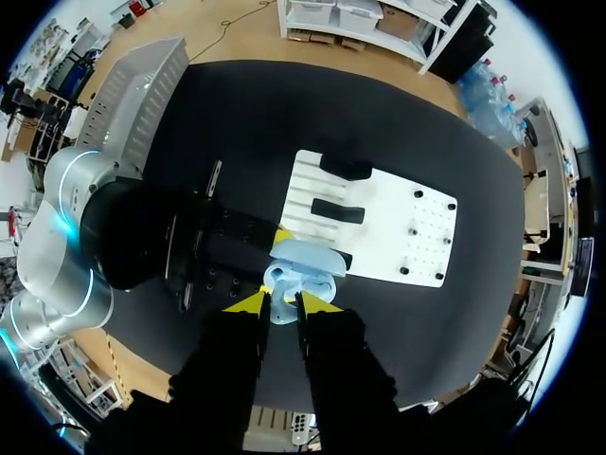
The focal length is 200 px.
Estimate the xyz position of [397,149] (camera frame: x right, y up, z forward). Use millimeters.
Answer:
(172, 116, 277)

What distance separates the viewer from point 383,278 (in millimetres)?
267

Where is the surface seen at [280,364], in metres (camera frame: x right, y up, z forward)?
(-0.017, -0.241, 0.274)

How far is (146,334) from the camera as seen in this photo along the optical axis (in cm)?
28.0

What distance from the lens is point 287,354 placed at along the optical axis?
274 millimetres

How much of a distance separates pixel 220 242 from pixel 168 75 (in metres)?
0.332

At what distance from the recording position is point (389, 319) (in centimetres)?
27.1

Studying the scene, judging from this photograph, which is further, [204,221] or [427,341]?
[427,341]

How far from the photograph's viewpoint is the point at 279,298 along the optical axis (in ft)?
0.365

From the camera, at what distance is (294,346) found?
0.275 metres

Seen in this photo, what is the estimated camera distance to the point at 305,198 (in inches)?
10.75

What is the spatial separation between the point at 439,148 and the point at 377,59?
138.8 centimetres

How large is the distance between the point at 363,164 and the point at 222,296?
0.897 ft

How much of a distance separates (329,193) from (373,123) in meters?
0.145

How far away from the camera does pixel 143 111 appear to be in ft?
0.758

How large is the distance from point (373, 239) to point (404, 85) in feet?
4.741

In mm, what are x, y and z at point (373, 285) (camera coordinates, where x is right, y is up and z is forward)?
(125, -98, 273)

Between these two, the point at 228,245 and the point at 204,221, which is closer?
the point at 204,221

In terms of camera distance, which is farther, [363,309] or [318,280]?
[363,309]

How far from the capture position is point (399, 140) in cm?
27.7

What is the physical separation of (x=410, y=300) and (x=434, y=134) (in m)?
0.302
